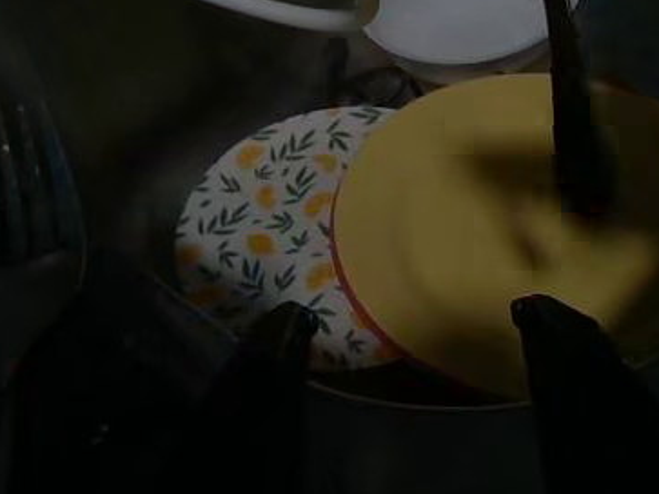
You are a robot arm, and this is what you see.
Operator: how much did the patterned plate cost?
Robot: Can't tell from the photo.
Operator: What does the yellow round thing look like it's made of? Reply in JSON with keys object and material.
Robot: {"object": "yellow plate", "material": "possibly plastic or glazed ceramic"}
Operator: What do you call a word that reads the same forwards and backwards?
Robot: It's called a palindrome, like "level".
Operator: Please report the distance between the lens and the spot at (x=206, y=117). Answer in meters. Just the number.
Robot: 0.449
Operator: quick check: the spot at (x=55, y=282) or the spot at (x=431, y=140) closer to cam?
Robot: spot at (x=55, y=282)
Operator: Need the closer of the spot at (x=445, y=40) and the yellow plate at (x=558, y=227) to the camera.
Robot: yellow plate at (x=558, y=227)
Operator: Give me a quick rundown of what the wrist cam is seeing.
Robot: It's a dim view with two dark gripper fingers reaching in from the bottom. A yellow round plate overlaps a white one patterned with leaves and orange fruit or flowers. There's a white rounded item at the top and something dark with ridges at the left edge.
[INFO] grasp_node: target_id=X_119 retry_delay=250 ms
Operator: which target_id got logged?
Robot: The logged target_id is X_119.
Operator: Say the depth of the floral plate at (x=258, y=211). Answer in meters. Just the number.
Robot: 0.420
